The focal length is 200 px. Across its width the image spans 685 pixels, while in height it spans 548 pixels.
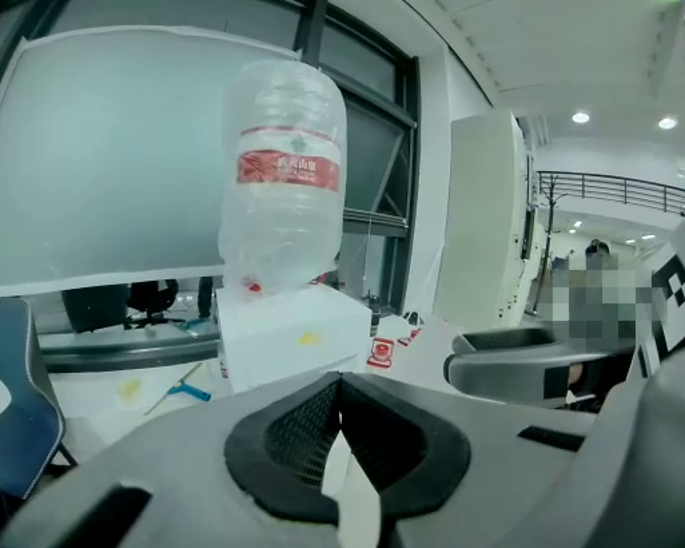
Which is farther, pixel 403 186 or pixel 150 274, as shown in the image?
pixel 403 186

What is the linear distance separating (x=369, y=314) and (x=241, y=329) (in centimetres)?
25.5

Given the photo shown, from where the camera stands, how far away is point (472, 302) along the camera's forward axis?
3.672 ft

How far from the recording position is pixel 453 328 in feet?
3.89

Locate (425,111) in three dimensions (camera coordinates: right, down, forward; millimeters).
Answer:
(632, -1227, 1220)

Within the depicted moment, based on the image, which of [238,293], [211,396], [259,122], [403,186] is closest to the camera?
[259,122]

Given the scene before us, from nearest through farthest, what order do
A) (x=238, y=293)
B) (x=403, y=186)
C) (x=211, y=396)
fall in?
(x=238, y=293) → (x=211, y=396) → (x=403, y=186)

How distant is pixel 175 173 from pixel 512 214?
1647 millimetres

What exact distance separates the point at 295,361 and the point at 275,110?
43.4cm

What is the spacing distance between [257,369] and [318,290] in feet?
0.71

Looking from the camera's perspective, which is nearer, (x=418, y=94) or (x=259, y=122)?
(x=259, y=122)

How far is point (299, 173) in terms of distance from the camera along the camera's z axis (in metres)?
0.31

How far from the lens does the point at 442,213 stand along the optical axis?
1.24m

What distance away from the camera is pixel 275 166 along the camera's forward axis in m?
0.30

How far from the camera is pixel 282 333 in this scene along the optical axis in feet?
1.01

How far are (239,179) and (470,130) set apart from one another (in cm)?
141.9

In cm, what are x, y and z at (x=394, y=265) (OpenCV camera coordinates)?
(41.4, -6.9, 157.1)

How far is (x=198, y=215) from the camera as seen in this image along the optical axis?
744 mm

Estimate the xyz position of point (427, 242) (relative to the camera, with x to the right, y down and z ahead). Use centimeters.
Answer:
(60.0, -22.1, 134.7)

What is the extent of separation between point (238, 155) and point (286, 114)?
0.11 meters

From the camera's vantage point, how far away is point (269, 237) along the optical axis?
12.86 inches

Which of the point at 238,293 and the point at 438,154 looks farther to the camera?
the point at 438,154

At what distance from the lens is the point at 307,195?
332mm
